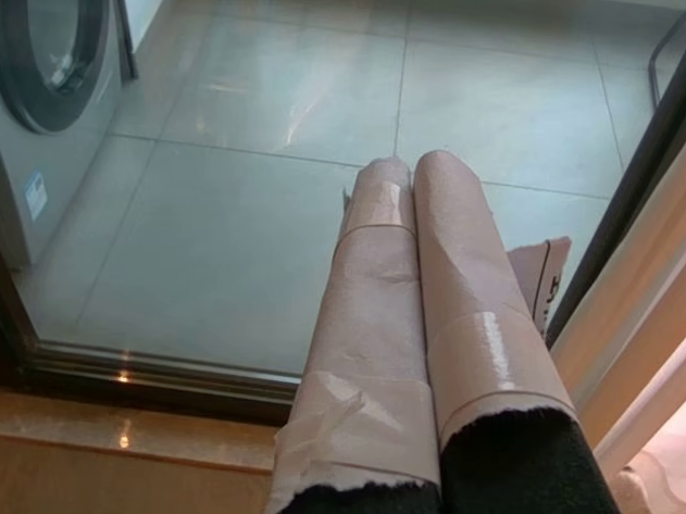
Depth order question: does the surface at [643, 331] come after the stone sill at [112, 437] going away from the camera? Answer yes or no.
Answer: No.
